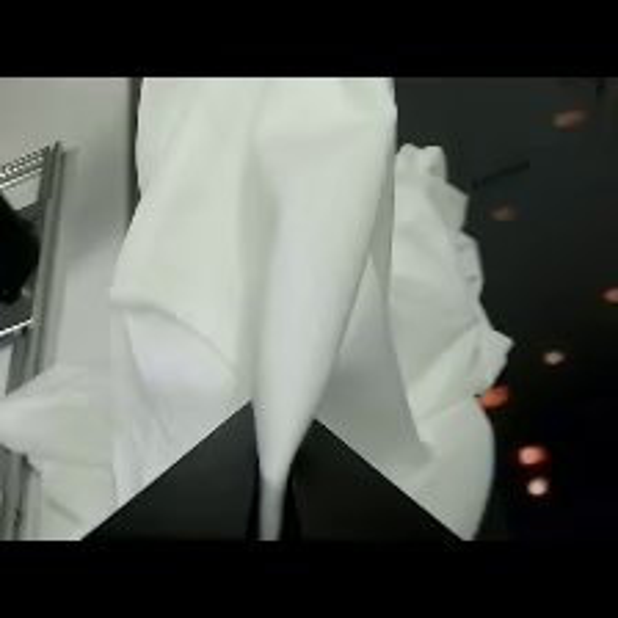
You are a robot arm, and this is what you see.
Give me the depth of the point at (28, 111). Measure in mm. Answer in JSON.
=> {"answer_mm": 944}
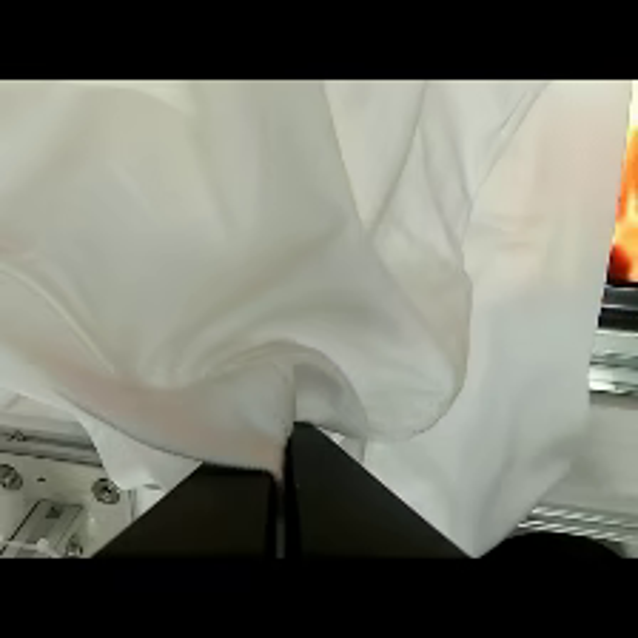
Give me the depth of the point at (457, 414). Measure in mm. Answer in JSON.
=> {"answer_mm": 383}
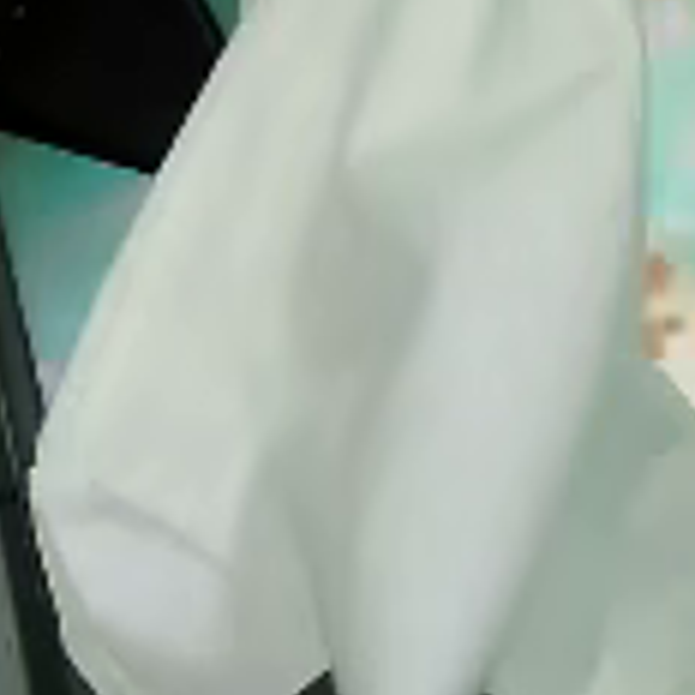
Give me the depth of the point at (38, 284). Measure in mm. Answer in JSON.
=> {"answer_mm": 755}
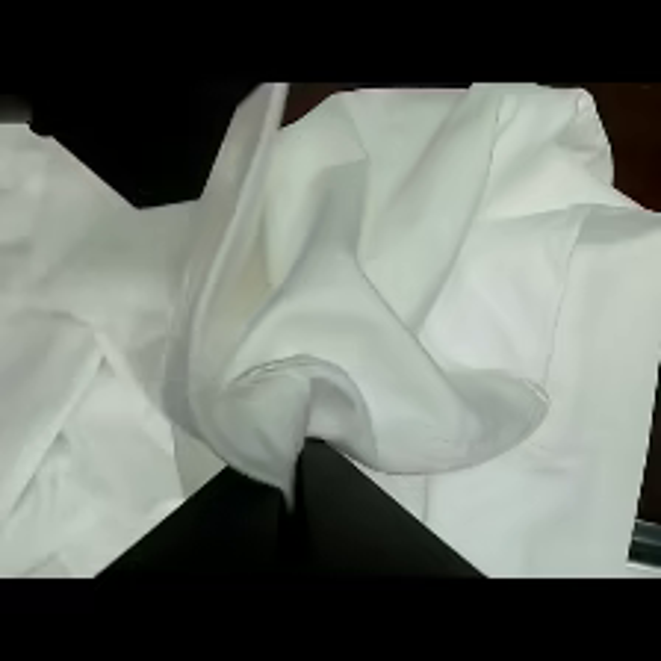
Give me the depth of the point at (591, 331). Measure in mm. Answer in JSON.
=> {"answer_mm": 333}
